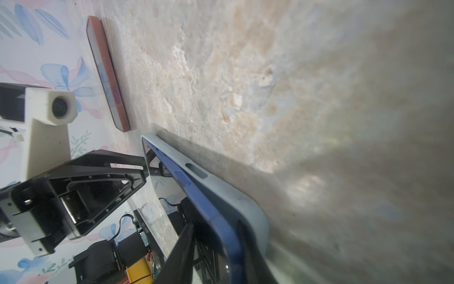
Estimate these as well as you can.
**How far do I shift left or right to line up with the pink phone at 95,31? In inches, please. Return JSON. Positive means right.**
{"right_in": -6.0}

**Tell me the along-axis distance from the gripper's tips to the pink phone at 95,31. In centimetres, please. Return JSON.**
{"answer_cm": 18.6}

